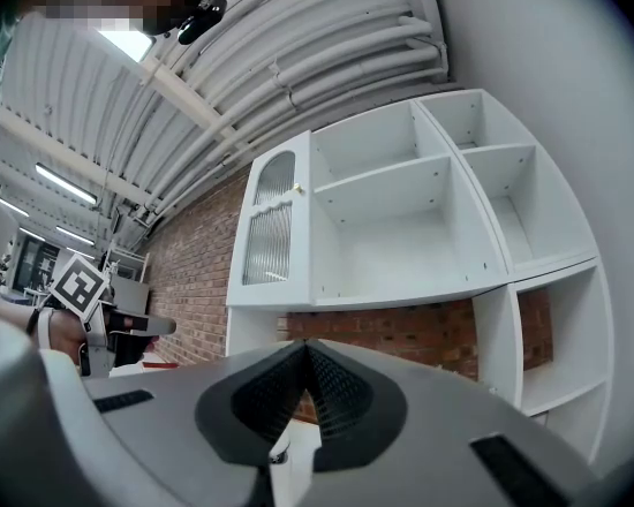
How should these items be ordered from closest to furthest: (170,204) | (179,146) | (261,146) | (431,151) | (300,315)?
(431,151) < (300,315) < (261,146) < (179,146) < (170,204)

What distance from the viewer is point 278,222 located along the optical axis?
51.2 centimetres

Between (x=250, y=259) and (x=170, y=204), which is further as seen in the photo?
(x=170, y=204)

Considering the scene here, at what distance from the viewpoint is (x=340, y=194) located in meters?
0.51

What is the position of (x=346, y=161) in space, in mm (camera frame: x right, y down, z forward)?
(136, -414, 733)

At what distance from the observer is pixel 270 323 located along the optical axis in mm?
646

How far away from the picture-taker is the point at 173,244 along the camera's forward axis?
1751 mm

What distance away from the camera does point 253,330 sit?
558 millimetres

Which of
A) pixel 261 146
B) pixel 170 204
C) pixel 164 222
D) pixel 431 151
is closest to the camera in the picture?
pixel 431 151

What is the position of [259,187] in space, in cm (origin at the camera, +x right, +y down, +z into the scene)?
(-21.9, -25.9, 63.0)

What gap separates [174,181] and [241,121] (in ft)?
3.85

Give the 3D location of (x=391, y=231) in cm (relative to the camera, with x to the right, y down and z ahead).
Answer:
(27.2, -8.3, 61.1)

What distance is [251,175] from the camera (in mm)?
686

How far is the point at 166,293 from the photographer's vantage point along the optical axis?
1.46m

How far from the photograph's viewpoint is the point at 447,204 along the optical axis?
1.503ft

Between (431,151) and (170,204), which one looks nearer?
(431,151)

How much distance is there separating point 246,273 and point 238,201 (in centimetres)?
102.5

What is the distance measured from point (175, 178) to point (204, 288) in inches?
61.81

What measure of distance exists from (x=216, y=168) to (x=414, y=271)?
1784mm

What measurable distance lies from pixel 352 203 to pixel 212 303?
107.5cm

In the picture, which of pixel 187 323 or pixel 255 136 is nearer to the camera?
pixel 187 323

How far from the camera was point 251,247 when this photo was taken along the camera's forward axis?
1.751 feet

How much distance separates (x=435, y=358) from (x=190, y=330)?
1.49 meters
